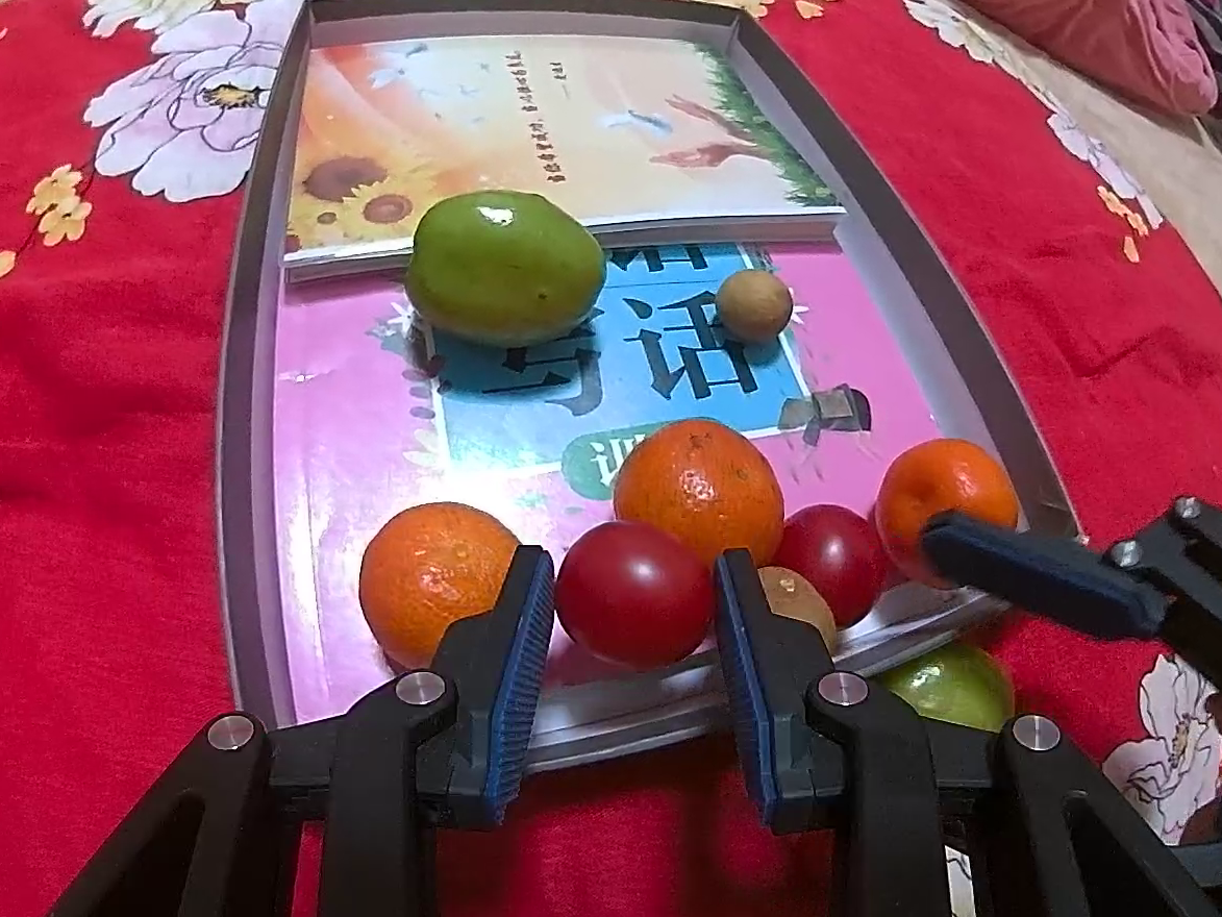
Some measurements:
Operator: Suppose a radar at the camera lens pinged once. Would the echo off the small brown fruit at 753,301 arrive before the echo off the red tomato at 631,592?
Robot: no
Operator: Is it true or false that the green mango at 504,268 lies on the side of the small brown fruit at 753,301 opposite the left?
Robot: false
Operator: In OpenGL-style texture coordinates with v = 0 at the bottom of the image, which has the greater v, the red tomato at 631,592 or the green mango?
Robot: the green mango
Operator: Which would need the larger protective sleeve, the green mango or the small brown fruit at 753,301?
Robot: the green mango
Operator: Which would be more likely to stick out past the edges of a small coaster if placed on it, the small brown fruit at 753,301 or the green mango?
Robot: the green mango
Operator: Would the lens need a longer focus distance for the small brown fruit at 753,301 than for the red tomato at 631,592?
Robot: yes
